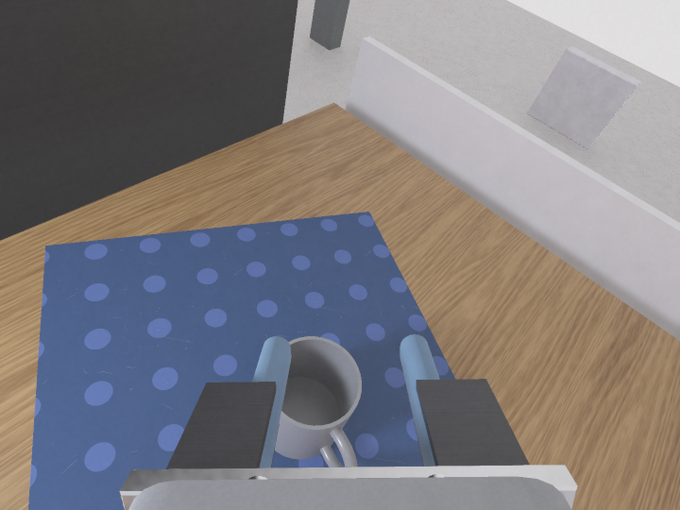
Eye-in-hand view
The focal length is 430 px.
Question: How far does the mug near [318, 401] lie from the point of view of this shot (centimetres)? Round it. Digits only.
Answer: 43

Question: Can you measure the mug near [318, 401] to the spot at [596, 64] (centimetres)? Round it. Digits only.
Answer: 266

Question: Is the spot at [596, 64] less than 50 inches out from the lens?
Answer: no

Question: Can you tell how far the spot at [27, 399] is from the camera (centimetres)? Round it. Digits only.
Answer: 38

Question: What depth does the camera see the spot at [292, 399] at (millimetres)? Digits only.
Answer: 421

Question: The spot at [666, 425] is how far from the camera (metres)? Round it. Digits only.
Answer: 0.50

